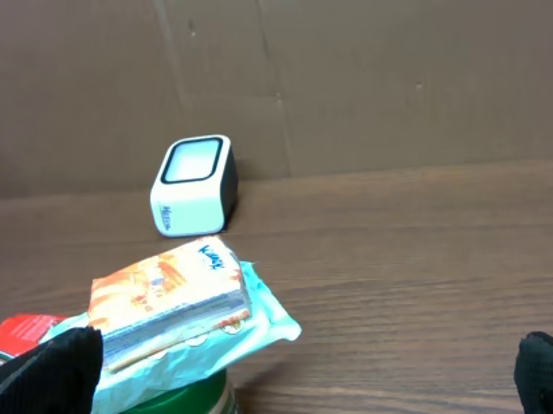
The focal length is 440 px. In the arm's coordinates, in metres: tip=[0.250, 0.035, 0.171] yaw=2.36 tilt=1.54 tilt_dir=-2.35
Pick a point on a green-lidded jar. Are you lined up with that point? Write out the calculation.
Green-lidded jar: at (175, 402)
Going straight down, the gripper lands: below the image
Offset right in the image: about -0.083 m
Offset up in the image: about 0.074 m
Image right, in the arm's axes = (cos(yaw), sin(yaw)) = (cos(2.36), sin(2.36)) = (-0.710, 0.704)
Image up, in the arm's axes = (-sin(yaw), cos(yaw)) = (-0.704, -0.710)
Move = offset right * image right + offset up * image up = -0.083 * (-0.710, 0.704) + 0.074 * (-0.704, -0.710) = (0.007, -0.111) m
Target = tip + move = (0.250, 0.035) + (0.007, -0.111) = (0.257, -0.076) m
Length of the move = sqrt(0.007^2 + (-0.111)^2) = 0.111 m
Lined up (within 0.02 m)? 0.111 >= 0.02, so no
